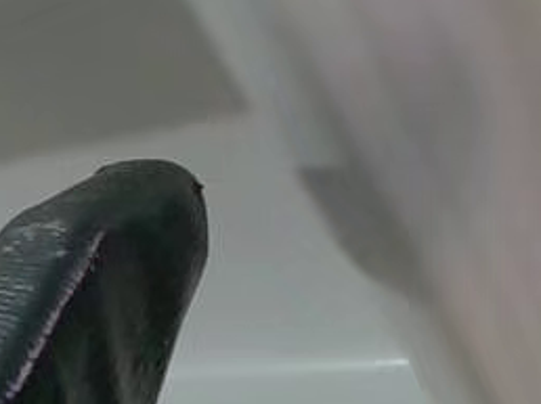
Comparing how far the surface at <160, 358> and the surface at <474, 49> are from the camera, the nearer is the surface at <160, 358>.
Comparing how far the surface at <91, 283> and the surface at <453, 400> are from the camera, the nearer is the surface at <91, 283>.
Comparing how far the surface at <317, 197> and the surface at <460, 388> are from the camera, the nearer is the surface at <317, 197>.
From the lens, the surface at <422, 321> is about 14.9 centimetres away.
The estimated distance from the surface at <422, 321> to the surface at <91, 283> is 8.7 centimetres.
